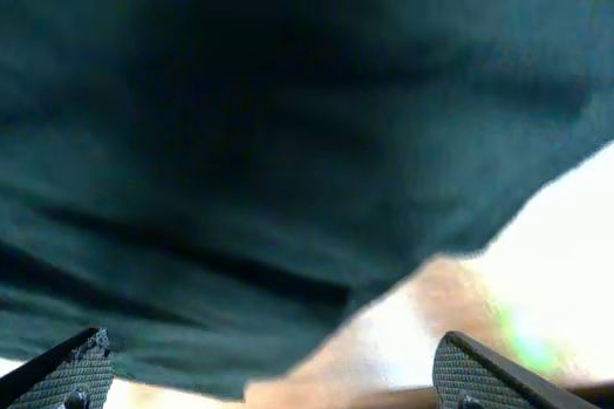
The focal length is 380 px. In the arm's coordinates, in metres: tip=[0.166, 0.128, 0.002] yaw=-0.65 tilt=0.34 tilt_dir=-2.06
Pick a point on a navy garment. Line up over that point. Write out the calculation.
Navy garment: pixel (195, 164)
Spot straight below the gripper: (269, 295)
Gap right in the picture ≈ -0.014 m
Gap up in the picture ≈ 0.048 m
Picture right, in the arm's axes = (cos(yaw), sin(yaw)) = (cos(-0.65), sin(-0.65)) = (0.796, -0.605)
Picture up, in the arm's axes = (-sin(yaw), cos(yaw)) = (0.605, 0.796)
Move = gap right × picture right + gap up × picture up = -0.014 × (0.796, -0.605) + 0.048 × (0.605, 0.796) = (0.018, 0.047) m
Target = tip + move = (0.166, 0.128) + (0.018, 0.047) = (0.184, 0.175) m
Distance to move = √(0.018² + 0.047²) = 0.050 m
Already lined up (within 0.02 m)? 0.050 ≥ 0.02, so no
